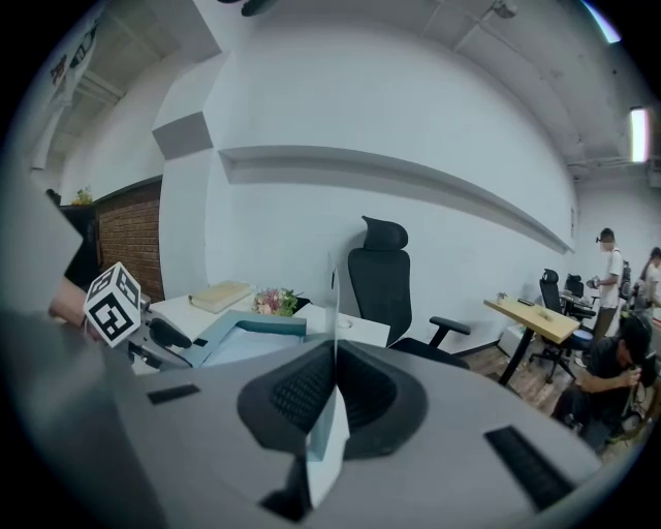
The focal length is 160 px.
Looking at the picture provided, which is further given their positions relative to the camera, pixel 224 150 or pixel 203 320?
pixel 224 150

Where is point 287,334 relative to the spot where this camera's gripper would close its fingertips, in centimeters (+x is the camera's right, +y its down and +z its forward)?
(-12.4, 15.0, 29.5)

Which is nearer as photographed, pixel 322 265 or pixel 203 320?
pixel 203 320

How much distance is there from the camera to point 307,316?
1.763ft

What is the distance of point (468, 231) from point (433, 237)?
361 mm

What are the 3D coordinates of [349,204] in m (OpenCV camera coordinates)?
(0.089, -0.337, 0.873)

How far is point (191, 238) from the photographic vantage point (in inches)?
25.56

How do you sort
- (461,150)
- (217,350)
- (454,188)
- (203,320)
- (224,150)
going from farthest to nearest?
1. (454,188)
2. (461,150)
3. (224,150)
4. (203,320)
5. (217,350)

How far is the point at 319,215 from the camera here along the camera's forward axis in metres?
0.873

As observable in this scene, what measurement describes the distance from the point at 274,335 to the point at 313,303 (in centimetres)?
59.7

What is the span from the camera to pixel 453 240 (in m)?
0.969

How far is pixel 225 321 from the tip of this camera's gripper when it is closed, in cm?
37.7

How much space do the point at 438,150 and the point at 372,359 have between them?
1110mm

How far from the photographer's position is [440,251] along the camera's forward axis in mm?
976

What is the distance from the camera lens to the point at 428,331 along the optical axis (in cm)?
109.9

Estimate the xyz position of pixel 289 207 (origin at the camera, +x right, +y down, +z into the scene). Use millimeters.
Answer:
(-258, -315, 849)

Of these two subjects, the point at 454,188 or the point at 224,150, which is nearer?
the point at 224,150

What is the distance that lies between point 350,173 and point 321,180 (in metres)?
0.175

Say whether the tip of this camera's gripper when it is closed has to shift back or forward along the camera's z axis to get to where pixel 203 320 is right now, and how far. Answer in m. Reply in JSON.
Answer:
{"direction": "forward", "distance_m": 0.296}

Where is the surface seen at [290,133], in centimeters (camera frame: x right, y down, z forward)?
(-21.7, -63.7, 62.9)

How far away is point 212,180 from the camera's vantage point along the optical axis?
0.636 meters

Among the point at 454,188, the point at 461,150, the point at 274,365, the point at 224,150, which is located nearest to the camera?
the point at 274,365

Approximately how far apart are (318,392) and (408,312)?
37.44 inches

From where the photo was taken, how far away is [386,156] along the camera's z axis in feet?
2.275

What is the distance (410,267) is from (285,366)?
1058mm

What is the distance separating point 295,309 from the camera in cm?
57.1

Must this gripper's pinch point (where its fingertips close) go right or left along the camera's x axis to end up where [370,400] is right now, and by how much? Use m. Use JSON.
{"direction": "right", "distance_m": 0.026}
